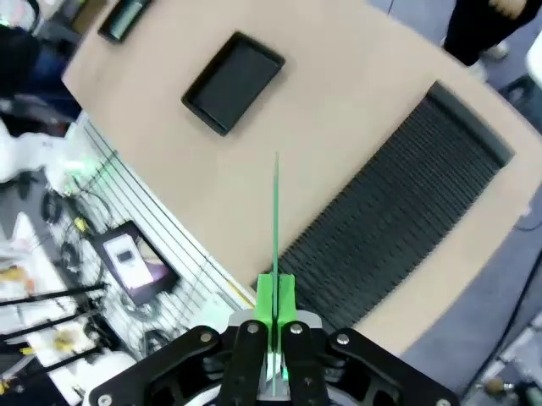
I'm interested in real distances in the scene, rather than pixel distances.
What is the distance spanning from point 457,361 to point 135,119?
1.67 metres

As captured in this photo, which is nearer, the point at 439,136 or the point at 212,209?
the point at 439,136

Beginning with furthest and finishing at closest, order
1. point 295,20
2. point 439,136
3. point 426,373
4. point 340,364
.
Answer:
point 426,373, point 295,20, point 439,136, point 340,364

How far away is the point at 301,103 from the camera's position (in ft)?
1.75

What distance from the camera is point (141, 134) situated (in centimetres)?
65.2

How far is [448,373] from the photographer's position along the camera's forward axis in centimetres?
118.3

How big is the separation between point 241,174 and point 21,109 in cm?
186.2

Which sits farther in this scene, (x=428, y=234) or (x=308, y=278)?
(x=308, y=278)

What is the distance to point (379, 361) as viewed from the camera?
0.08 m

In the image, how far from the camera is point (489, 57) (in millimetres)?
1106

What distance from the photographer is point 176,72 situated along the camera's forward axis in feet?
2.04

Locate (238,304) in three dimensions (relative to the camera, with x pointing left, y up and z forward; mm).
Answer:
(80, -229, 716)

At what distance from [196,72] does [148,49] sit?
187 mm

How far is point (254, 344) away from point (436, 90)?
19.20 inches

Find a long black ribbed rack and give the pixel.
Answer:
(399, 221)

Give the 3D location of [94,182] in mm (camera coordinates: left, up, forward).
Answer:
(588, 95, 889)

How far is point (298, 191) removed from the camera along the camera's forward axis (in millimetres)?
536

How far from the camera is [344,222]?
1.608 ft
